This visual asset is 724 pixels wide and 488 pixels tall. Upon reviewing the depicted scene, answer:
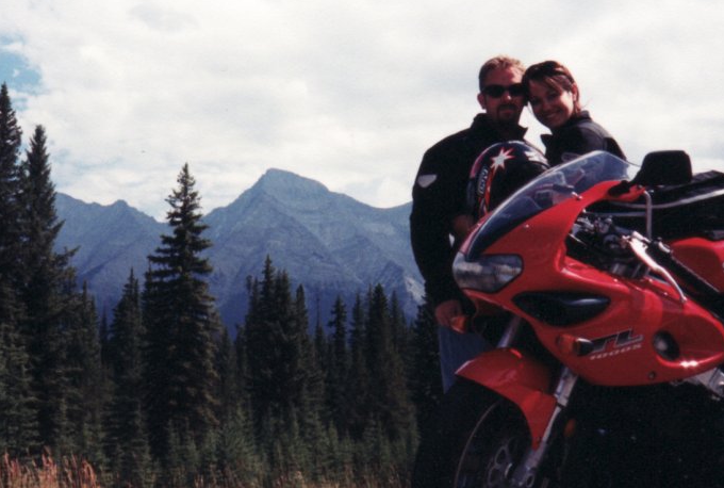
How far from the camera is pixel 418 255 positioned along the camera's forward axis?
453 centimetres

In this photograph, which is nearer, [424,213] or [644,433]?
[644,433]

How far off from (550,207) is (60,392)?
4516cm

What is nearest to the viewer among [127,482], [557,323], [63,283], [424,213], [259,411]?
[557,323]

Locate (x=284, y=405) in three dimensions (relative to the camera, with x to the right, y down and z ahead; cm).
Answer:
(-608, 1259, 6733)

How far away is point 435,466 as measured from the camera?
312cm

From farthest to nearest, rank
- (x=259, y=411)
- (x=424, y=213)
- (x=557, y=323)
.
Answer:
(x=259, y=411)
(x=424, y=213)
(x=557, y=323)

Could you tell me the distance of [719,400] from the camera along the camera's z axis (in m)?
3.33

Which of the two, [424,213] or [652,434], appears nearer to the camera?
[652,434]

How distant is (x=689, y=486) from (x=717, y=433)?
23 centimetres

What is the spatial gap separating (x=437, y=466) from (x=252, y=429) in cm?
4367

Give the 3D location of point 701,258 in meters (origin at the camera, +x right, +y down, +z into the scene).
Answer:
(1.32, 0.05, 3.46)

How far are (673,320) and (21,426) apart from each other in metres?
41.1

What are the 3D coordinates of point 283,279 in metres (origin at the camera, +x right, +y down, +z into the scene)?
(-6.54, 2.95, 71.13)

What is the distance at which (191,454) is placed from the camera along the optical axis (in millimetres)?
28979

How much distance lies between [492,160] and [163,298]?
37445mm

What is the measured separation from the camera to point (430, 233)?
450 centimetres

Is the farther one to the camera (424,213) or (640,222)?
(424,213)

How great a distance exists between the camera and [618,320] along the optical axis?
3.17 metres

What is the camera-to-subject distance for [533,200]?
330cm

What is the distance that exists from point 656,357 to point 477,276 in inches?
27.1

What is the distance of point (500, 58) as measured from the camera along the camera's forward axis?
4.78 metres

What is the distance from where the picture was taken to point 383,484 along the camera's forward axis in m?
14.8
